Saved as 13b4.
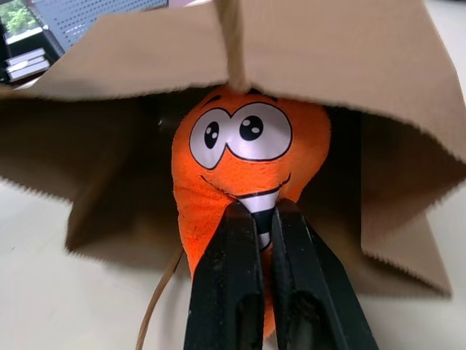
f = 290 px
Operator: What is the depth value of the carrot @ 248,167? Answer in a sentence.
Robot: The carrot @ 248,167 sits 9.0 cm from the camera.
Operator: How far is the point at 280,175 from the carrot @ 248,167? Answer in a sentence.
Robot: The Euclidean distance from the point at 280,175 to the carrot @ 248,167 measures 1.1 cm.
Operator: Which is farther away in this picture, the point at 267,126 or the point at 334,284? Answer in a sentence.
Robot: Of the point at 267,126 and the point at 334,284, the more remote from the camera is the point at 267,126.
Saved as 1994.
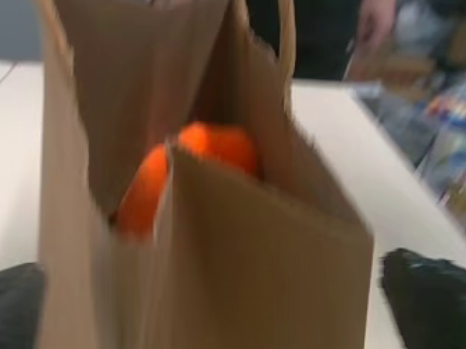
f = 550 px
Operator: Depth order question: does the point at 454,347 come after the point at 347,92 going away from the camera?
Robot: No
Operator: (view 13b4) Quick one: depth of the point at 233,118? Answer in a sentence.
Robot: Relative to the camera, the point at 233,118 sits at a depth of 9.3 cm.
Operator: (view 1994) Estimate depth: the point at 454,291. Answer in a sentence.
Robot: The point at 454,291 is at a depth of 8.2 cm.
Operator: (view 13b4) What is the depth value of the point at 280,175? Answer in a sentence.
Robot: The estimated depth of the point at 280,175 from the camera is 9.2 cm.
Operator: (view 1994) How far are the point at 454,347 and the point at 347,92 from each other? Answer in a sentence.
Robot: From the point at 454,347 to the point at 347,92 it is 64.8 cm.
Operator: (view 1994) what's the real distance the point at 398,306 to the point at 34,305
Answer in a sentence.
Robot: As the crow flies, the point at 398,306 to the point at 34,305 is 6.2 cm.
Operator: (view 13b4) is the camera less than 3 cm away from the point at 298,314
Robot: No
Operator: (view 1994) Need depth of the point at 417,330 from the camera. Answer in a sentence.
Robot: The point at 417,330 is at a depth of 8.9 cm.
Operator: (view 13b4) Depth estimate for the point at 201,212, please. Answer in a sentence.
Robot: The depth of the point at 201,212 is 10.2 cm.
